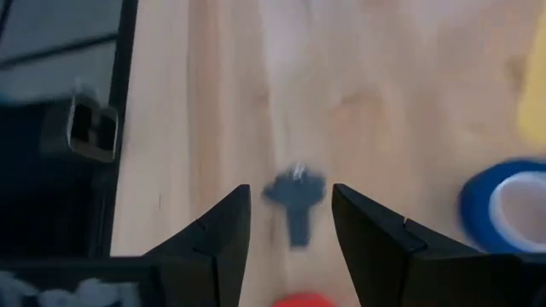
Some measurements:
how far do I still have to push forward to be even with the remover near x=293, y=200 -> 0.05 metres in the pointing direction.
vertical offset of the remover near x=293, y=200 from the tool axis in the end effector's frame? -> The gripper should go 0.03 metres down.
